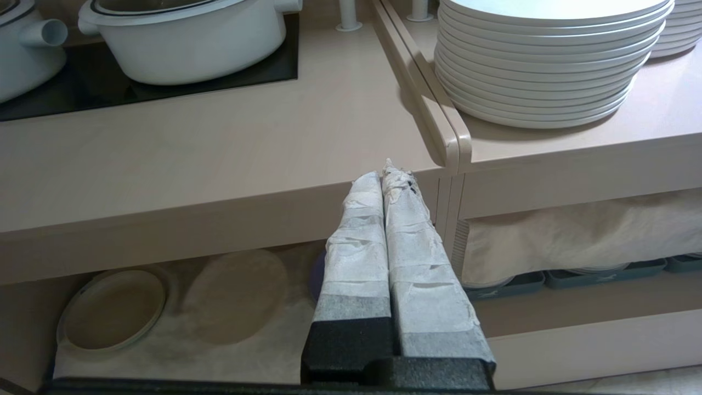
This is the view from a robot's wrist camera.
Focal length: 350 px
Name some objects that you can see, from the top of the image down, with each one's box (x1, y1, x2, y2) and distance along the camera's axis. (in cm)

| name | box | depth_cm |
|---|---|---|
| white cooking pot | [78, 0, 302, 85] | 52.6 |
| white cooking pot | [0, 0, 67, 103] | 60.8 |
| white plate | [440, 0, 676, 36] | 36.2 |
| black cooktop | [0, 14, 299, 121] | 64.6 |
| white plate | [439, 22, 663, 55] | 34.7 |
| white plate | [439, 24, 665, 63] | 39.6 |
| white plate | [438, 33, 655, 73] | 40.1 |
| white plate | [435, 43, 648, 83] | 35.3 |
| white plate | [435, 53, 646, 92] | 40.8 |
| white plate | [437, 73, 628, 115] | 38.1 |
| white plate | [438, 74, 629, 122] | 42.7 |
| white plate | [63, 270, 166, 351] | 76.5 |

